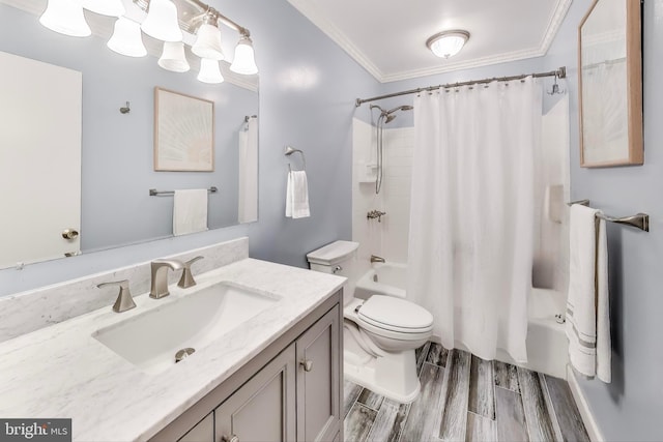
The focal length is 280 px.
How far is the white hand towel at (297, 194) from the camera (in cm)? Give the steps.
Edges: (297, 170), (297, 218)
Physical span ≈ 29.0 cm
Span in pixels = 218 - 170 = 48 px
Depth = focal length * physical span / span in pixels = 280 * 29.0 / 48 = 169.2 cm
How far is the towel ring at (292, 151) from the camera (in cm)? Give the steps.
Edges: (285, 150), (306, 166)
Physical span ≈ 16.4 cm
Span in pixels = sqrt((306 - 285)^2 + (166 - 150)^2) = 26 px
Depth = focal length * physical span / span in pixels = 280 * 16.4 / 26 = 176.6 cm
